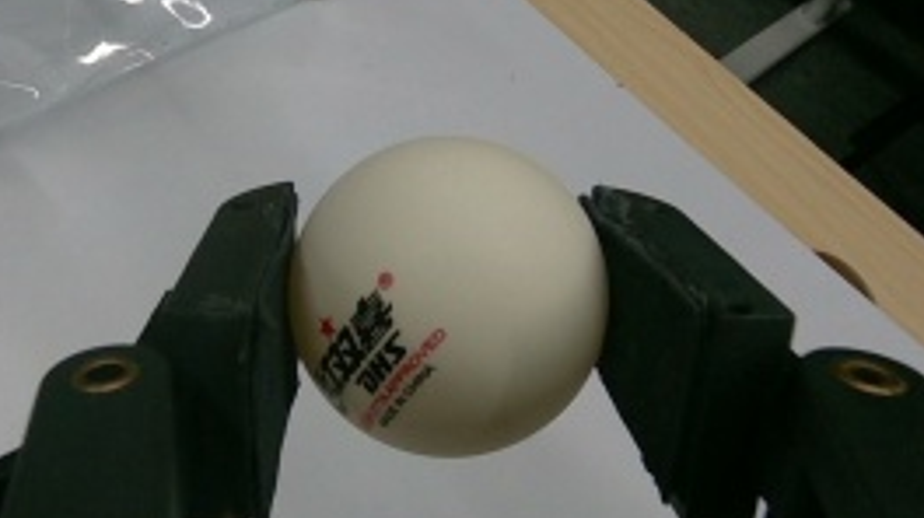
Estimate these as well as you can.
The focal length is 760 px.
Operator: Guess how far the white ping-pong ball is from the lens. Roughly is fine.
Robot: 3 inches
